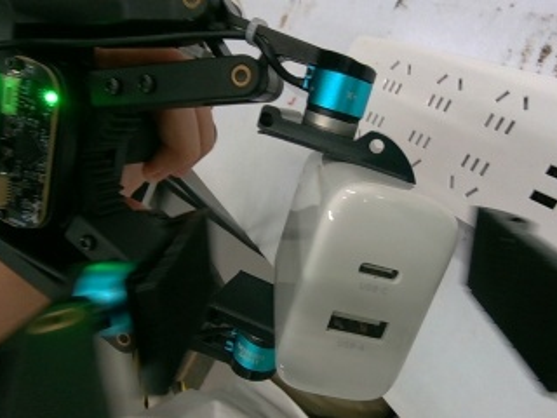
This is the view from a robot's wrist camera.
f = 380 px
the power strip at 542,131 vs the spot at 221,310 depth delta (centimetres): 9.2
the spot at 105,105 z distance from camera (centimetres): 8.9
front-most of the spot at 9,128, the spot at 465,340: spot at 9,128
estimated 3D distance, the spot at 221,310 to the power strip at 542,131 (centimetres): 18.4
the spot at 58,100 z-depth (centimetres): 8.6
